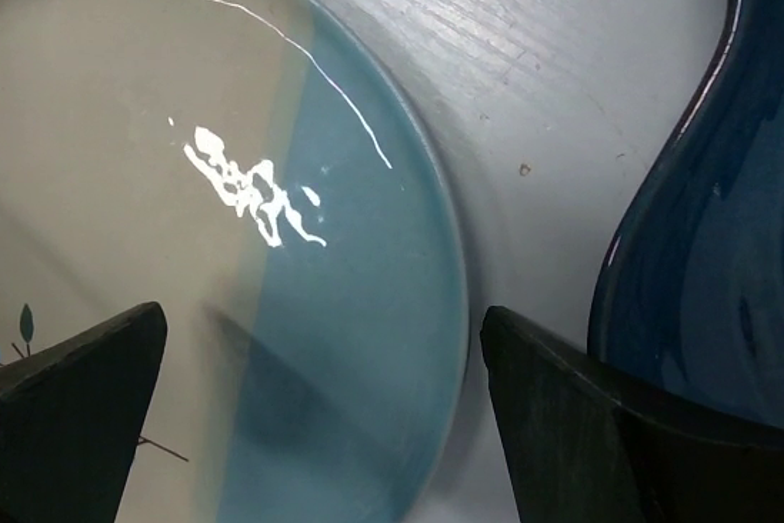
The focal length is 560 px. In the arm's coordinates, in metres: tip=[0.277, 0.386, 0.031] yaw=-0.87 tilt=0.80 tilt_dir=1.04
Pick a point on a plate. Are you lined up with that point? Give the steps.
Plate: at (137, 122)
Going straight down, the gripper lands at: (337, 308)
Gap right in the image ≈ -0.063 m
Gap up in the image ≈ 0.054 m
Image right, in the arm's axes = (cos(yaw), sin(yaw)) = (cos(-0.87), sin(-0.87)) = (0.645, -0.764)
Image up, in the arm's axes = (-sin(yaw), cos(yaw)) = (0.764, 0.645)
Move = gap right × image right + gap up × image up = -0.063 × (0.645, -0.764) + 0.054 × (0.764, 0.645) = (0.001, 0.083) m
Goal = tip + move = (0.277, 0.386) + (0.001, 0.083) = (0.278, 0.469) m
Length of the move = √(0.001² + 0.083²) = 0.083 m
Lined up (within 0.02 m)? 0.083 ≥ 0.02, so no
